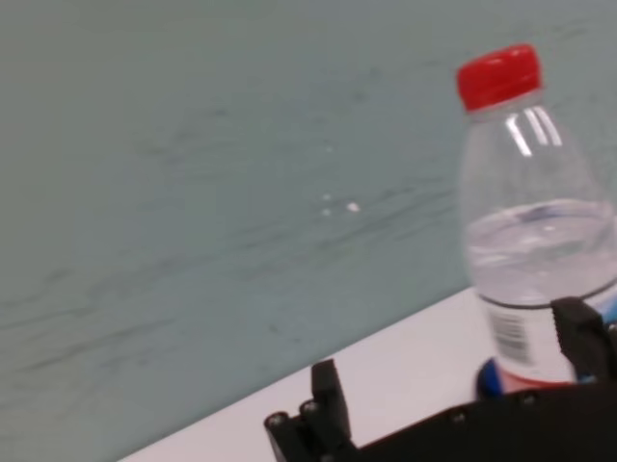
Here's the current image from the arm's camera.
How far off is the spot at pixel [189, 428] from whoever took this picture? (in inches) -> about 19.5 inches
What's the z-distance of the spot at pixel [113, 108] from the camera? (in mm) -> about 447 millimetres
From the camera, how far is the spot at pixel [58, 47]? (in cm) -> about 42.7 centimetres
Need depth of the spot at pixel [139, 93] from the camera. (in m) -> about 0.452 metres
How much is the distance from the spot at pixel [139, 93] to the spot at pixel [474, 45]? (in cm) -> about 31.5 centimetres
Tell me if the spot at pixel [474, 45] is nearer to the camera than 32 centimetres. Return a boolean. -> false
